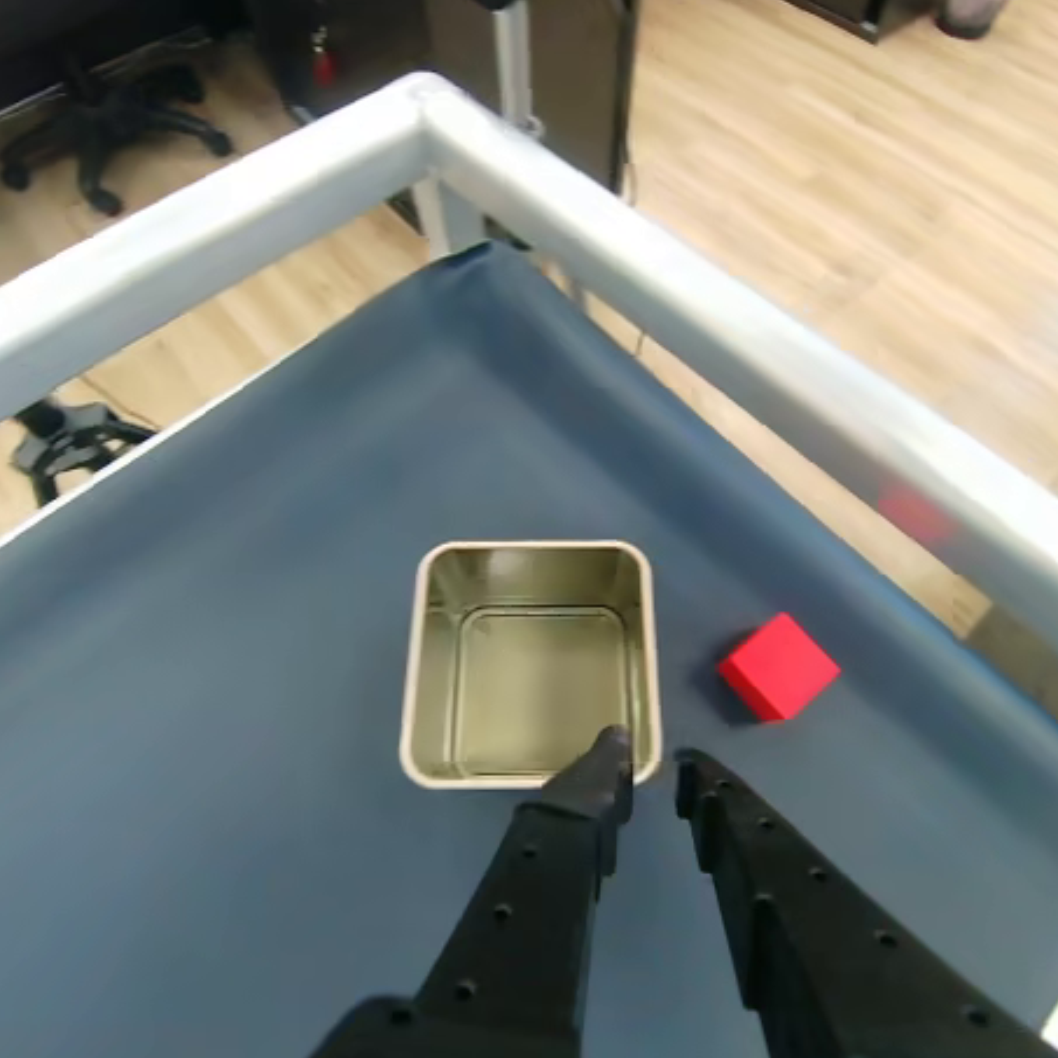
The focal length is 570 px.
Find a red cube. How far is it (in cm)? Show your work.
Pixel: (778, 666)
Edges: (745, 700), (811, 640)
Apparent size = √((811 − 745)² + (700 − 640)²) = 89 px
True size ≈ 3.4 cm
Distance from the camera = focal length × true size ÷ apparent size = 570 × 3.4 ÷ 89 = 21.8 cm
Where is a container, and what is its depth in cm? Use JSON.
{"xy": [536, 636], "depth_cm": 22.1}
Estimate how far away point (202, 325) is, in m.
1.095
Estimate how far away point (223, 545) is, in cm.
24.9
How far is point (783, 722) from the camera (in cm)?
23.1
